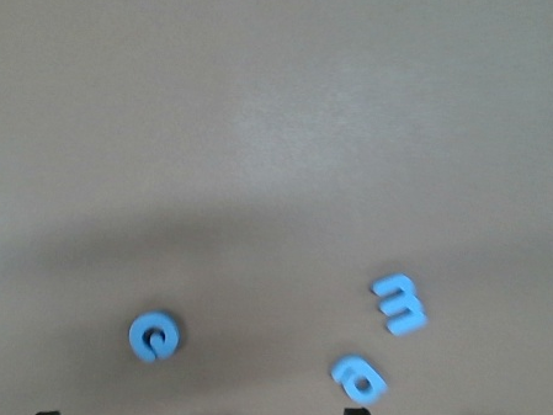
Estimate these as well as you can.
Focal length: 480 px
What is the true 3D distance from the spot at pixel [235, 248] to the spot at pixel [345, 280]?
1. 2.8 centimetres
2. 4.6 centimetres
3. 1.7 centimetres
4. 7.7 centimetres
4.
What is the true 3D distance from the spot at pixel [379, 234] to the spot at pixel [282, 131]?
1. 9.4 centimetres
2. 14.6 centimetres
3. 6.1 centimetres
1.
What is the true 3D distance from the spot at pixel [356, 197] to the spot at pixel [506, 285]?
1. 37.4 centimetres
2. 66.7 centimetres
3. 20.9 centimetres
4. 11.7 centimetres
4.
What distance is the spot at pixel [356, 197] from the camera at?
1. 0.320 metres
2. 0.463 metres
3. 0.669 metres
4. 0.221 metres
1.
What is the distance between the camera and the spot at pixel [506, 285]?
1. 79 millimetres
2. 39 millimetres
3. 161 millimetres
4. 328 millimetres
4.
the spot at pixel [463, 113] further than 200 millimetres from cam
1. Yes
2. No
1.
